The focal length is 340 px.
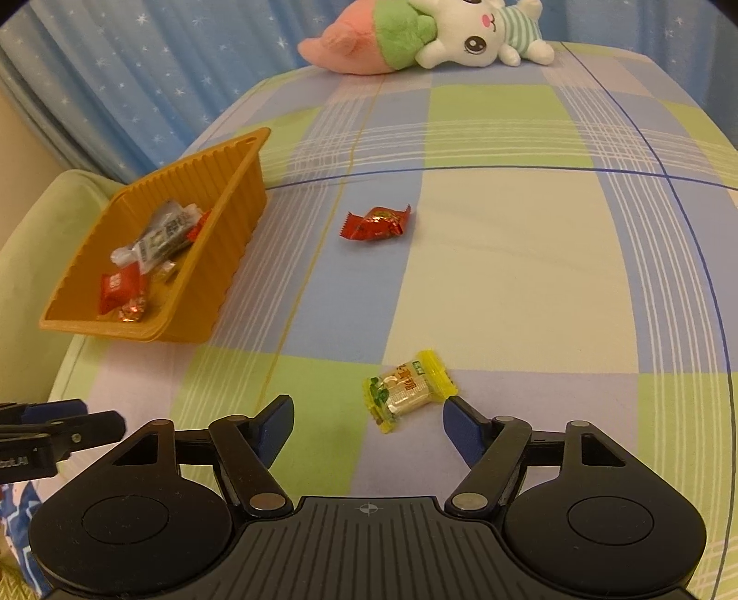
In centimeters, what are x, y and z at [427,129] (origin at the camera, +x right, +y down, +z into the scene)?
(5.9, -18.9, 30.2)

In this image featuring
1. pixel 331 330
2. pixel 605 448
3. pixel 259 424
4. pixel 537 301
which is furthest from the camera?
pixel 331 330

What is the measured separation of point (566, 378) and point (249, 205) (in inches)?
10.64

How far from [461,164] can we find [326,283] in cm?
15.2

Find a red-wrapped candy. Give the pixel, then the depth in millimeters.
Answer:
(377, 223), 228 millimeters

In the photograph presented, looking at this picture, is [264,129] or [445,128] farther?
[445,128]

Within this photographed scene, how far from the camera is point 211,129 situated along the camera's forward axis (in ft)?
1.684

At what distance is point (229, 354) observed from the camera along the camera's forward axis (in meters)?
0.235

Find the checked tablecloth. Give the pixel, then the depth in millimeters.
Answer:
[507,276], 199 millimeters

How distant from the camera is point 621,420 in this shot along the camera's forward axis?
13.6cm

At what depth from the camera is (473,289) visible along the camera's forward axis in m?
0.202

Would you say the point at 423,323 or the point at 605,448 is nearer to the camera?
the point at 605,448

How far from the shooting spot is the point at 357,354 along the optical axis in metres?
0.204

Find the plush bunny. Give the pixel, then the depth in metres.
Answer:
(466,34), 0.313 metres

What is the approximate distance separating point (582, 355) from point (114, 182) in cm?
144.9

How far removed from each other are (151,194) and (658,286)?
501 millimetres

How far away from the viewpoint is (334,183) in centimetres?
29.7

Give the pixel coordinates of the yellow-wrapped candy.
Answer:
(408, 390)

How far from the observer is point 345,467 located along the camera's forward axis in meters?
0.171

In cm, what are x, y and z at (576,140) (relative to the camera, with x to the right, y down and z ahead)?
(18.9, -16.2, 24.0)

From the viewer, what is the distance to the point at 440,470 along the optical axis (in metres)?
0.156
